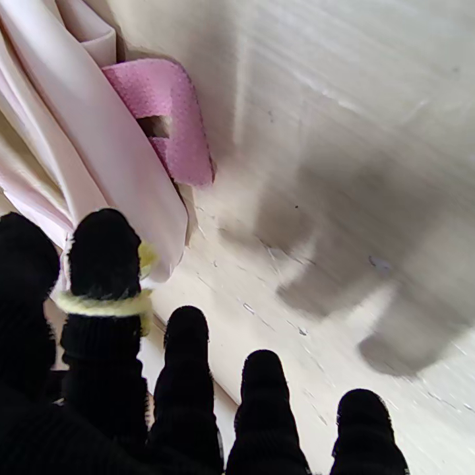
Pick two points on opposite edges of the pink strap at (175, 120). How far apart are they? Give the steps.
Physical span ≈ 5.8 cm
Edges: (136, 59), (213, 179)
Span in the image = √((213 - 136)² + (179 - 59)²) = 143 px
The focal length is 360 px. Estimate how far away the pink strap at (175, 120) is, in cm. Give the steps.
Depth = focal length × physical span / span in the image = 360 × 5.8 / 143 = 14.6 cm
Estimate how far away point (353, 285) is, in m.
0.133
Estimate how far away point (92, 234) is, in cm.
9.1
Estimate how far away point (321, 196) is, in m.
0.118
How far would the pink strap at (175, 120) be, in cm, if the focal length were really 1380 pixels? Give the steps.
Depth = focal length × physical span / span in the image = 1380 × 5.8 / 143 = 56.0 cm
